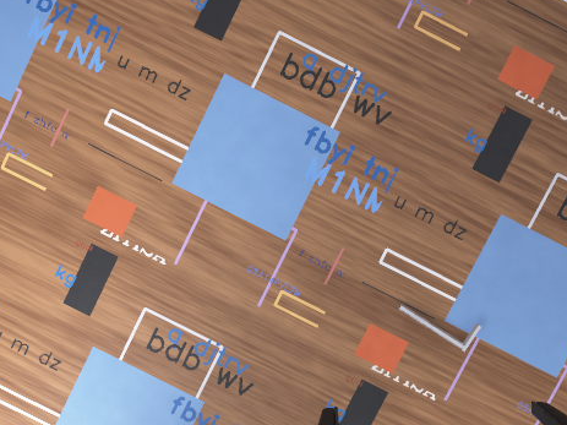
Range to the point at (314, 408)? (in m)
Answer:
0.237 metres.
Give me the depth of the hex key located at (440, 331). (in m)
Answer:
0.224 metres, roughly.
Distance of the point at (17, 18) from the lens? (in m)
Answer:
It's about 0.261 metres away.
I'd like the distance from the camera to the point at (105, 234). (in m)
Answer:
Its depth is about 0.255 metres.
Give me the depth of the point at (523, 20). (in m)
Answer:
It's about 0.221 metres away.
